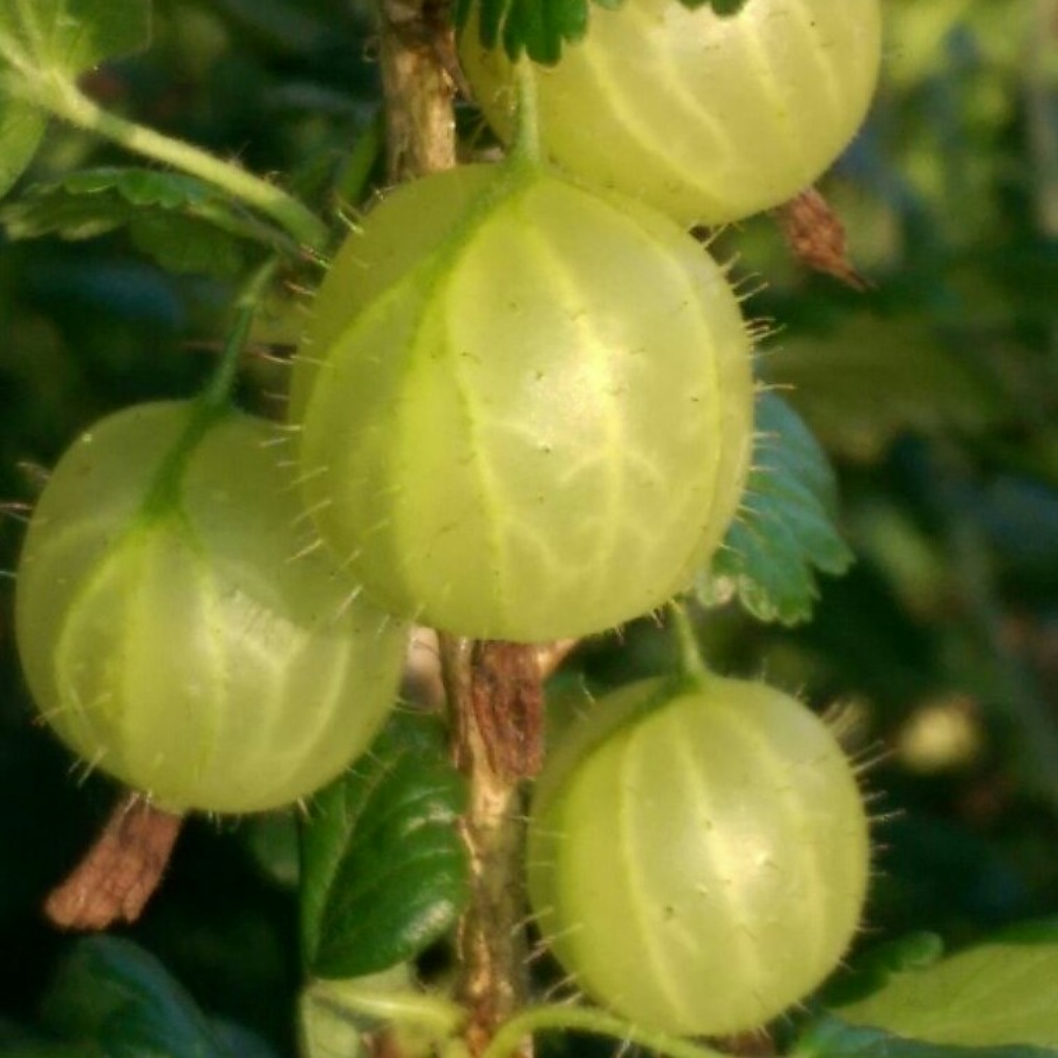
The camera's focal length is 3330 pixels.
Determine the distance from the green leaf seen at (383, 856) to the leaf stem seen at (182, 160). 3.1 cm
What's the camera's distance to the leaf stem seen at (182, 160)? 13.5 cm
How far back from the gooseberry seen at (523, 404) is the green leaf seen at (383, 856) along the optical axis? 2.3 cm
